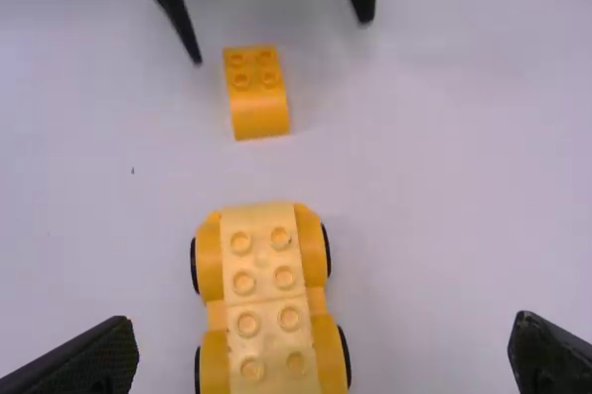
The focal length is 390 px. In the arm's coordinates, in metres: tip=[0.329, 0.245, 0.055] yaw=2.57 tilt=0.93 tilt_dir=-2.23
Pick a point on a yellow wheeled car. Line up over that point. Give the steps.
Yellow wheeled car: pixel (267, 319)
Spot straight below the gripper: (305, 354)
Offset right in the picture ≈ -0.014 m
Offset up in the picture ≈ 0.012 m
Picture right, in the arm's axes = (cos(yaw), sin(yaw)) = (cos(2.57), sin(2.57)) = (-0.841, 0.541)
Picture up, in the arm's axes = (-sin(yaw), cos(yaw)) = (-0.541, -0.841)
Move = offset right × picture right + offset up × picture up = -0.014 × (-0.841, 0.541) + 0.012 × (-0.541, -0.841) = (0.005, -0.018) m
New position = tip + move = (0.329, 0.245) + (0.005, -0.018) = (0.334, 0.227) m
Distance to move = √(0.005² + (-0.018)²) = 0.019 m
Lined up to begin with (within 0.02 m)? 0.019 < 0.02, so yes
